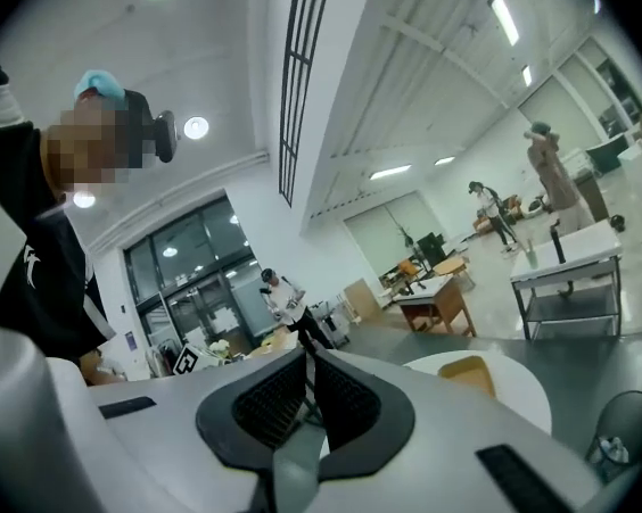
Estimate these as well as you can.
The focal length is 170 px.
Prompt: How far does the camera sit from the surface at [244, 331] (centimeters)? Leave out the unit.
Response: 365.9

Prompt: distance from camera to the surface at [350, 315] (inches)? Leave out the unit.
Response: 144.4

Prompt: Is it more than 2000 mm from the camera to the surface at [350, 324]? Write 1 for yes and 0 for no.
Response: 1

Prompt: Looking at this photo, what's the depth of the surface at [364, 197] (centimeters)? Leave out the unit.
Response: 519.6

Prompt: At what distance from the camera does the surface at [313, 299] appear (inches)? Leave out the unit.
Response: 151.3

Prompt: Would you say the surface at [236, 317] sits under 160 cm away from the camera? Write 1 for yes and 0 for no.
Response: 0

